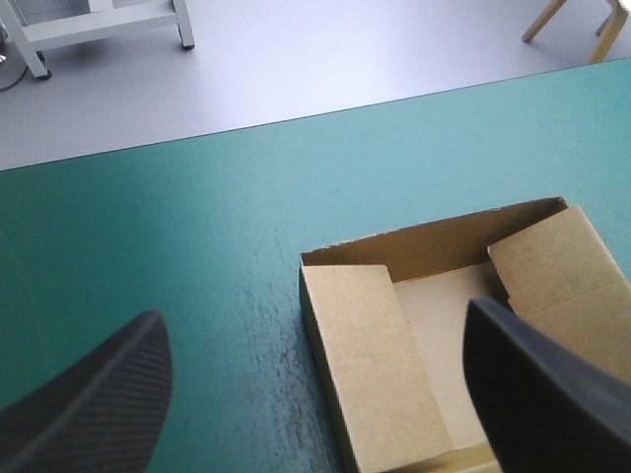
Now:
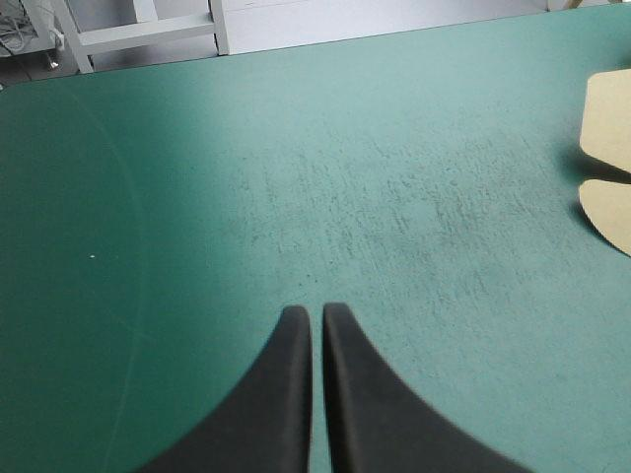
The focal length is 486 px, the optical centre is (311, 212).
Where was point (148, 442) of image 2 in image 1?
out of view
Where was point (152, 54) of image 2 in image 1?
[112, 46]
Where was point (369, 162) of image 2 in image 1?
hidden
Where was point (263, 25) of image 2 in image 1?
[231, 12]
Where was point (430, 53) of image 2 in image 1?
[398, 139]
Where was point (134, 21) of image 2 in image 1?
[87, 9]
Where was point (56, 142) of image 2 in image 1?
out of view
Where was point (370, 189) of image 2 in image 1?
hidden
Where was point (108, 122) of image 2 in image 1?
[23, 245]
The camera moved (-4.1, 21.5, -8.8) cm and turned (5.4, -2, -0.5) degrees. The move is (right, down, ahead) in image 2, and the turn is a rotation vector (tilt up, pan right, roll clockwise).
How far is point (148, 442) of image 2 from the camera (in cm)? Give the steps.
Same point in image 1: out of view, so can't triangulate
Estimated depth: about 41.8 cm
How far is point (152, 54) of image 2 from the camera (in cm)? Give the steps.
Same point in image 1: (112, 46)
Lens distortion: small
Without the rotation = (112, 46) rotated by (-5.4, 2, 0.5) degrees = (138, 96)
Parallax in y = 96 - 54 = 42 px
Pixels from centre = 96 - 212 = -116 px
Depth = (focal length * move down - pixels from centre * move ahead) / parallax = (486 * 21.5 - (-116) * (-8.8)) / 42 = (10449 - 1020.8) / 42 = 9428.2 / 42 = 224.5 cm
